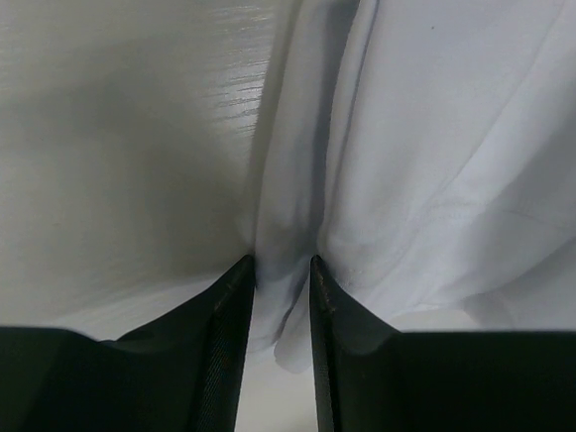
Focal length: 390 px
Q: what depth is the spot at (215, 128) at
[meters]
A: Around 0.109 m
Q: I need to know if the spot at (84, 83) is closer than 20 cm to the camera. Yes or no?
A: Yes
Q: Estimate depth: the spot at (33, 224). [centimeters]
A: Around 10.2 cm
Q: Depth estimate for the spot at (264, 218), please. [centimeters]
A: Around 13.7 cm
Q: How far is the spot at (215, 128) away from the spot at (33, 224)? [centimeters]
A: Around 5.4 cm
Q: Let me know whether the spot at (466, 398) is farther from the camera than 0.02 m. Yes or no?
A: Yes
